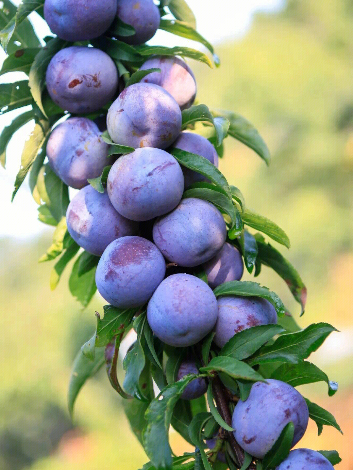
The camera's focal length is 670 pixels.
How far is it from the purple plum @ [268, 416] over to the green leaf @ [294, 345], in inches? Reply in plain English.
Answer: The distance separating the purple plum @ [268, 416] and the green leaf @ [294, 345] is roughly 2.1 in.
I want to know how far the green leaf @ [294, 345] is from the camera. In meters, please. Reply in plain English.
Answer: In this image, the depth of the green leaf @ [294, 345] is roughly 0.446 m.
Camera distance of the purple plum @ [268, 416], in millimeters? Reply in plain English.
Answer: From where the picture was taken, the purple plum @ [268, 416] is about 418 mm away.
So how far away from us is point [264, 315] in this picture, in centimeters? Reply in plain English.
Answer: Point [264, 315] sits 46.2 cm from the camera.
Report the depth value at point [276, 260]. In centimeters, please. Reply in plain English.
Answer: Measured from the camera, point [276, 260] is 53.0 cm away.
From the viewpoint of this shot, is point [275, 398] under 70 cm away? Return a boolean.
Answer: true
